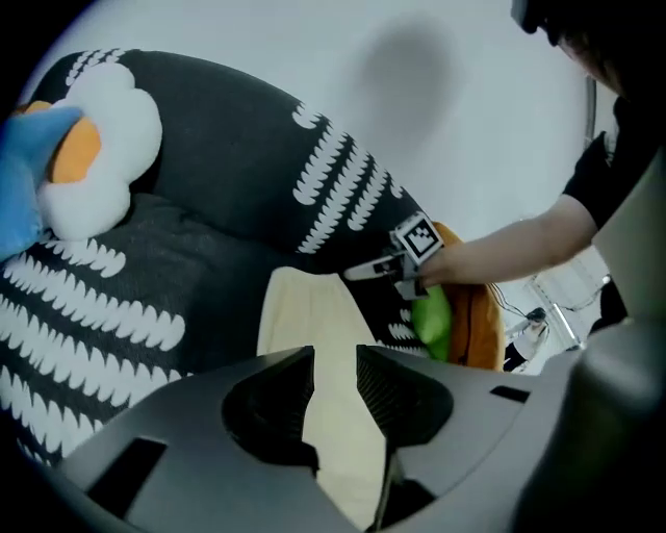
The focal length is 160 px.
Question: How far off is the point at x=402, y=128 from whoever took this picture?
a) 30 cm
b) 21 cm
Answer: a

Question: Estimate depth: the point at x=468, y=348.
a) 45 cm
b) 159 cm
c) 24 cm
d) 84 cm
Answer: c

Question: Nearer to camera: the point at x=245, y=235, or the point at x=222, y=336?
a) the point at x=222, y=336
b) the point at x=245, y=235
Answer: a

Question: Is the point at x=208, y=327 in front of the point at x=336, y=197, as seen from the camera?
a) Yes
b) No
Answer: a

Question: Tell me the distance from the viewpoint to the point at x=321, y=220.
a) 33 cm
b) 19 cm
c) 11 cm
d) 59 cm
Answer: a

